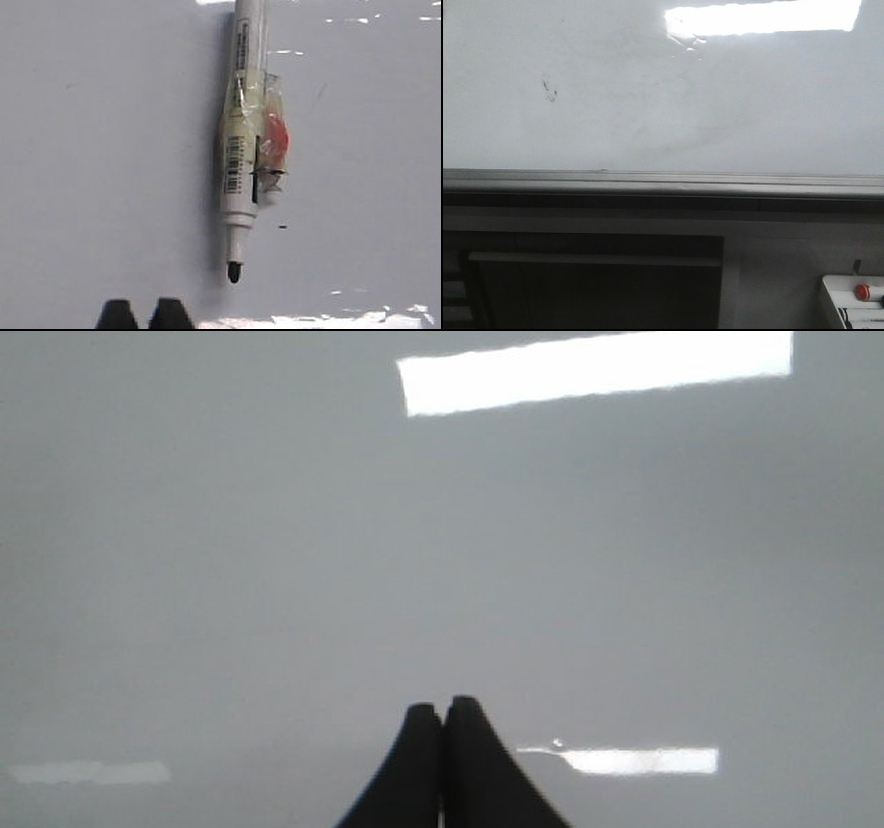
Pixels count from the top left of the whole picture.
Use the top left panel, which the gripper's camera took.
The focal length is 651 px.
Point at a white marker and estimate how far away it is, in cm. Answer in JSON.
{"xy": [244, 122], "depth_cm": 26.1}
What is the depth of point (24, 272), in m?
0.27
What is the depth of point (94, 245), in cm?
27.0
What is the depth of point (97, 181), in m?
0.28
